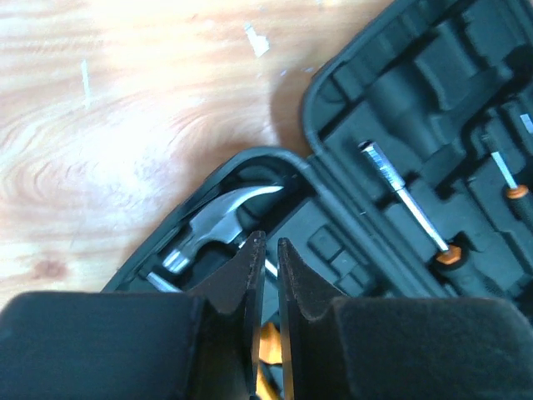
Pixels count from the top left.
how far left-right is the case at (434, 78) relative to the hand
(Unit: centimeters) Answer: Right: 9.2 cm
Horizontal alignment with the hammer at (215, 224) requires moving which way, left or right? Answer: Left
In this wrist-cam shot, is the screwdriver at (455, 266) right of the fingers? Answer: Yes
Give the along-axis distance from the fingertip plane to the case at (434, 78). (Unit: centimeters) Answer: 9.3 cm
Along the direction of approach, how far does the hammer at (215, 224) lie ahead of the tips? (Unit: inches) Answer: 0.8 in
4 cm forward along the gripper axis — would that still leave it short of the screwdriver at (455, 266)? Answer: No
